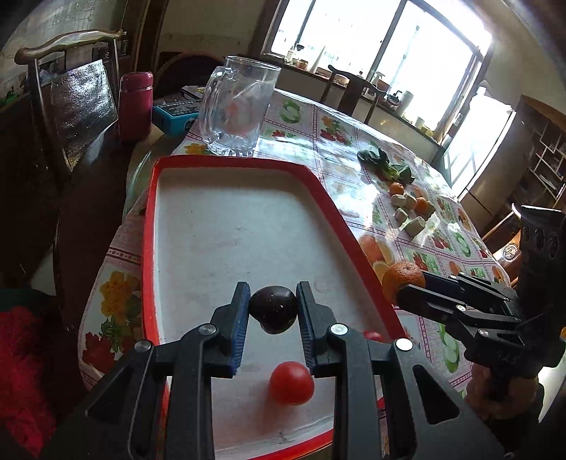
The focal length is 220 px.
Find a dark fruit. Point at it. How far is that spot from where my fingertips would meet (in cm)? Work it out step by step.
Where the fingertips would meet: at (271, 288), depth ~ 13.1 cm
Dark fruit: at (273, 309), depth ~ 10.9 cm
Forward = object depth - fingertip depth = 10.9 - 13.1 = -2.2 cm
Right of the fingertips ~ 0.1 cm
Down from the fingertips ~ 0.5 cm
Total distance = sqrt(forward**2 + right**2 + down**2) = sqrt((-2.2)**2 + 0.1**2 + 0.5**2) = 2.3 cm
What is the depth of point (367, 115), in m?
1.38
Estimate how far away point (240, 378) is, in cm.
13.2
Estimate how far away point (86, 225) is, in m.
0.20
